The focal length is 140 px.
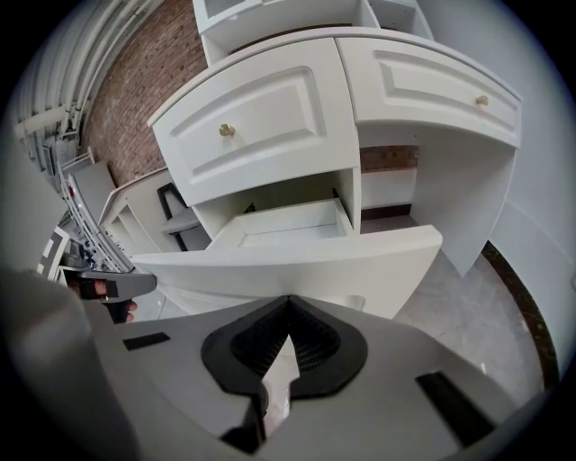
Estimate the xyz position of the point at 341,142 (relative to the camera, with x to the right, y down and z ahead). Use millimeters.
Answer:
(84, -135, 185)

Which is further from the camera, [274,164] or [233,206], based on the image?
[233,206]

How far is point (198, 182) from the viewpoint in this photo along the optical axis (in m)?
0.25

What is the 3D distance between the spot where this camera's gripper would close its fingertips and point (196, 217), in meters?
0.56

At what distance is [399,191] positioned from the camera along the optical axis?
0.83 meters

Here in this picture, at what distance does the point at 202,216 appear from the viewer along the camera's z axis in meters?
0.33

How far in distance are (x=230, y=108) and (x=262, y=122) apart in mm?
62

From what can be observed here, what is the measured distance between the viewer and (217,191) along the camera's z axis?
260mm

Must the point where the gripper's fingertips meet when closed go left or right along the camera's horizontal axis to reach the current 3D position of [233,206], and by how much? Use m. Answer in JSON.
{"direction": "left", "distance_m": 0.188}

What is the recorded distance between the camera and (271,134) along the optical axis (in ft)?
0.63

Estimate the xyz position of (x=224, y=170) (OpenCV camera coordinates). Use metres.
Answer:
(-0.121, -0.111, 0.234)

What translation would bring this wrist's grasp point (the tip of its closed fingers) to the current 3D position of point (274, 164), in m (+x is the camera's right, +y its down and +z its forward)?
(-0.017, -0.163, 0.112)

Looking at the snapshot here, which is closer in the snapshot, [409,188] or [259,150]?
[259,150]

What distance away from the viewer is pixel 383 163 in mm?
745

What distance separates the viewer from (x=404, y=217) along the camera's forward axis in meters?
0.88

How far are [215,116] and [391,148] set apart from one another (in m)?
1.00

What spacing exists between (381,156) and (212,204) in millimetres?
991

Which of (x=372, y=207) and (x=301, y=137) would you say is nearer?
(x=301, y=137)

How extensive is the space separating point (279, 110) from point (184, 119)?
18.8cm

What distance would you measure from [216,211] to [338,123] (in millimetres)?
382

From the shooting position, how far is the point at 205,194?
0.881 feet

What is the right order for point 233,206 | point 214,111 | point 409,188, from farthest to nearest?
point 409,188 → point 233,206 → point 214,111

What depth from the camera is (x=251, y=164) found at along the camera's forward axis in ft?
0.73

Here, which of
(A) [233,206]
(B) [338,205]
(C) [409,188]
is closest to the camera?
(B) [338,205]

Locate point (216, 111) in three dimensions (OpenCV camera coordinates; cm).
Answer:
(-12.2, -20.1, 17.3)

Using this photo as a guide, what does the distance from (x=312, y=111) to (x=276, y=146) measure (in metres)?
0.08
